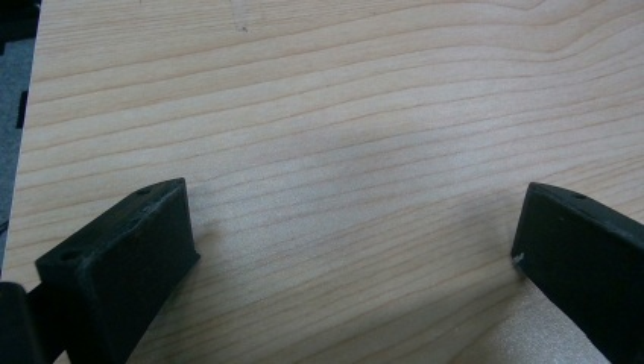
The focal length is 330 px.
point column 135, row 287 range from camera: 6.7 cm
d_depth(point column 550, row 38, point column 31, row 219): 4.8 cm
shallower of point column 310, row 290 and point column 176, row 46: point column 310, row 290
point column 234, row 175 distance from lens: 12.8 cm
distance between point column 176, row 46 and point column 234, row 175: 7.3 cm
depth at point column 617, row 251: 6.5 cm
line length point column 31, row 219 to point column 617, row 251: 17.1 cm
